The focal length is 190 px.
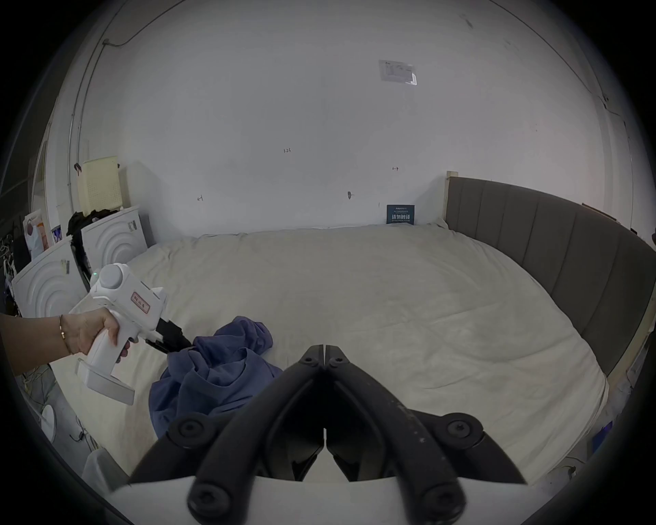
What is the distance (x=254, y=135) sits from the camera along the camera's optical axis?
0.917m

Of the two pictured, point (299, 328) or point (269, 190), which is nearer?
point (299, 328)

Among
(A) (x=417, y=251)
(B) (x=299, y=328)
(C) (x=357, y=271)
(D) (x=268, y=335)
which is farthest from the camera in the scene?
(A) (x=417, y=251)

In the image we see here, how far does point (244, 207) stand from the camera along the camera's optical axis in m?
1.100

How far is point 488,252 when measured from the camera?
578 millimetres

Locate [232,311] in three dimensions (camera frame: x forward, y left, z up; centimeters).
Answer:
(43.5, 23.6, -11.9)

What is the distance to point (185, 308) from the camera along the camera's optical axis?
43.6cm

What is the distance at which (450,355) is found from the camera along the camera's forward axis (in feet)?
0.924

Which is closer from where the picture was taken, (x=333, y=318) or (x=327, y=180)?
(x=333, y=318)

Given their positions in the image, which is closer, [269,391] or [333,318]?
[269,391]

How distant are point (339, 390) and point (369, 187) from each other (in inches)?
43.63

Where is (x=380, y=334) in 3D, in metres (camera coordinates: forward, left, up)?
(0.358, -0.103, -0.140)

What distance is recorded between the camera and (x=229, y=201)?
108.3 centimetres

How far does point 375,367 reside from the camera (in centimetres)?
29.1

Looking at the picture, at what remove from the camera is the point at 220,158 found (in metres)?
0.969

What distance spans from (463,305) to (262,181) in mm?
1123

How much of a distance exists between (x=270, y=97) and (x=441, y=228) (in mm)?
1232

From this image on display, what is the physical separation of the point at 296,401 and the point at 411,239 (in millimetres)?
853

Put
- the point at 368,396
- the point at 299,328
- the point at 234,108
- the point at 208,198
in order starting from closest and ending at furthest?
1. the point at 368,396
2. the point at 299,328
3. the point at 234,108
4. the point at 208,198

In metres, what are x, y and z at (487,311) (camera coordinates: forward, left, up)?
(0.349, -0.378, -0.115)

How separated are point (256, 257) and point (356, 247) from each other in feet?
1.294

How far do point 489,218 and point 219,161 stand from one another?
4.771 ft

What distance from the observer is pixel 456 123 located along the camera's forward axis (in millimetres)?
819
